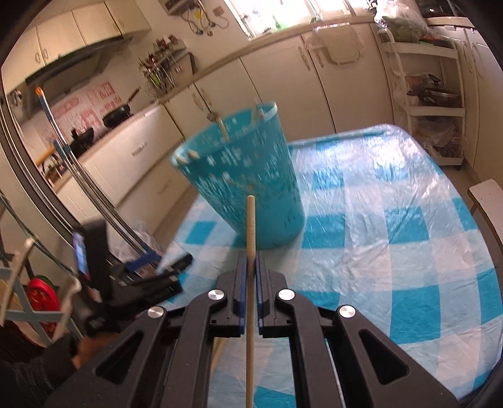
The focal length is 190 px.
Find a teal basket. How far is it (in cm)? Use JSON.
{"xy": [245, 188], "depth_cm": 18.4}
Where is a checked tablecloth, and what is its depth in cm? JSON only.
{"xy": [392, 235], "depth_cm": 18.1}
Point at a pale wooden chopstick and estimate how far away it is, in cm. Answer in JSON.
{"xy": [250, 251], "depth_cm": 11.3}
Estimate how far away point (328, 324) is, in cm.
6.5
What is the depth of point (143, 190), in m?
1.12
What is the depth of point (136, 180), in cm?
105.8
